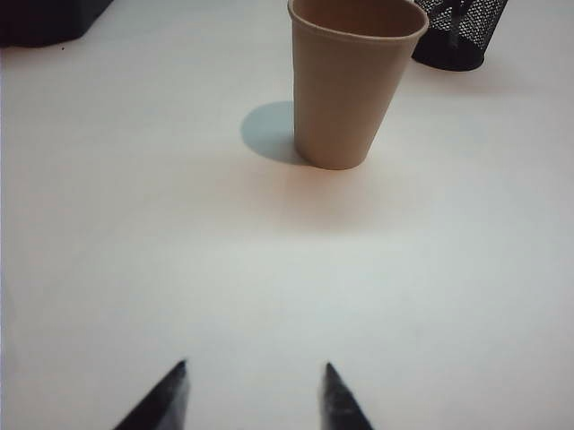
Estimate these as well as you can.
State whether the beige paper cup appears left or right of the gripper. Format: JSON
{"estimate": "right"}
would 8.4cm of forward travel leave the gripper short of the beige paper cup
Format: JSON
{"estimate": true}
As seen by the hand camera, should the hand move up or down to line up on the beige paper cup? Format: JSON
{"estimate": "up"}
